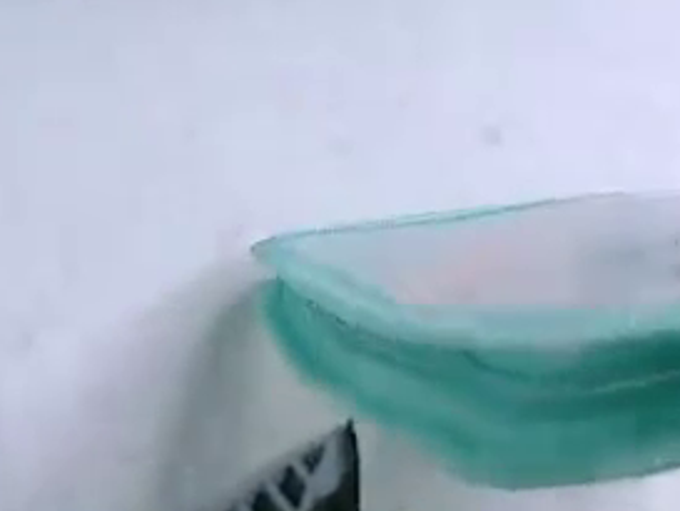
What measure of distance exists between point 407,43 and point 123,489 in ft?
0.69

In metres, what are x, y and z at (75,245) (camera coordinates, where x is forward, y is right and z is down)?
(0.330, -0.075, -0.003)

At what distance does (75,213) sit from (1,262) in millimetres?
27

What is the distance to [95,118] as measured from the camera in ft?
1.21

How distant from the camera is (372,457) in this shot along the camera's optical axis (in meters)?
0.29

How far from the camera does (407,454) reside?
0.951 feet

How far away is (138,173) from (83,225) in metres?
0.03

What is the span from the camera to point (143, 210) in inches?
13.47

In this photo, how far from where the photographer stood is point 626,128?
1.298ft

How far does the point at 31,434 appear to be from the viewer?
0.933ft

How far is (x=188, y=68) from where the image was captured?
39.2 centimetres

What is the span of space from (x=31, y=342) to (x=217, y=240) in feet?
0.20

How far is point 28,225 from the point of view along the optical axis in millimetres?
334

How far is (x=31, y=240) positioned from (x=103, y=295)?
0.03m

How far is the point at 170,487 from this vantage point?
0.28 meters

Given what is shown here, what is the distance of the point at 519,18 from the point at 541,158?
0.275 ft

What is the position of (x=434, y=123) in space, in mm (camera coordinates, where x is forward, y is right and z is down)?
(386, 33, -46)

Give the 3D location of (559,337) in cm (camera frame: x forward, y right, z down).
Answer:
(16.0, 3.2, 1.2)
